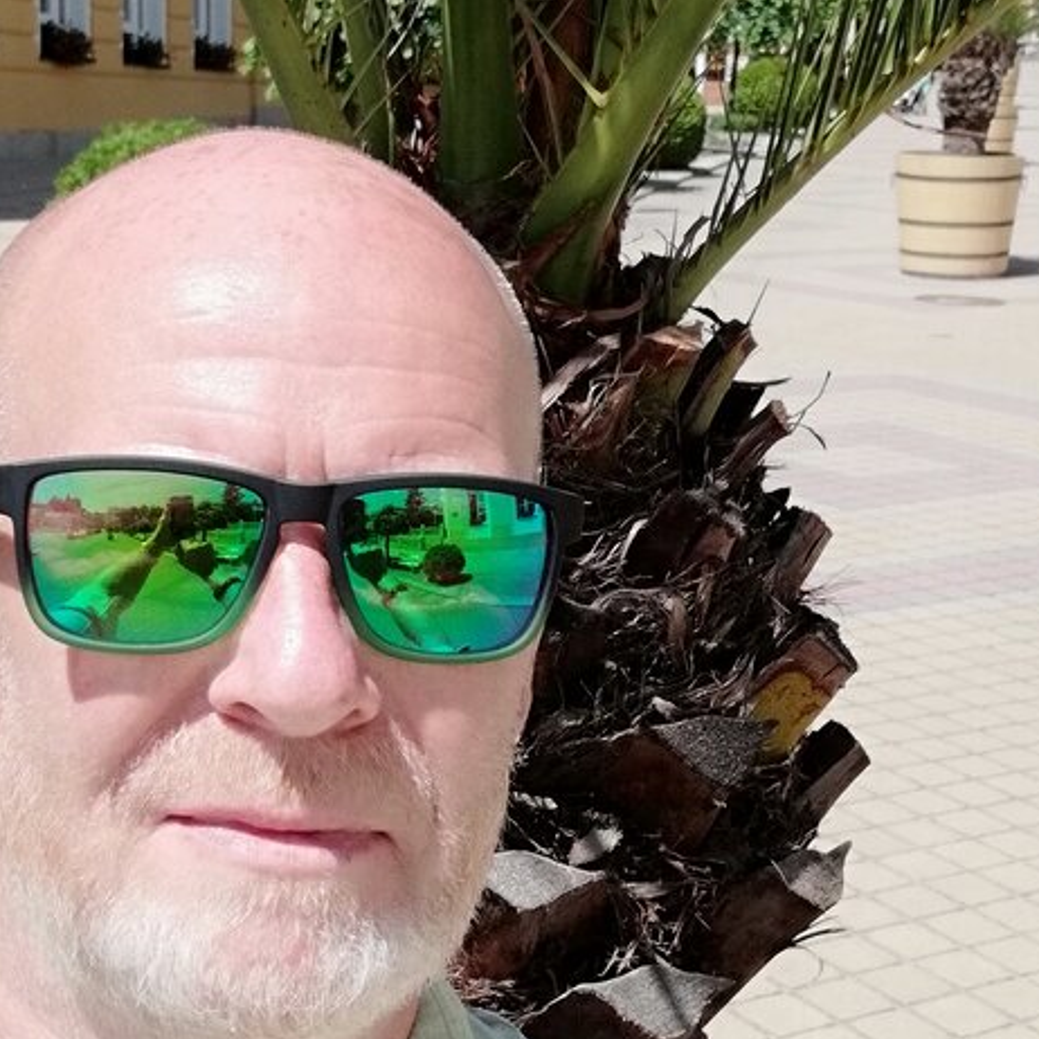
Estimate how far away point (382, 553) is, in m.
0.52
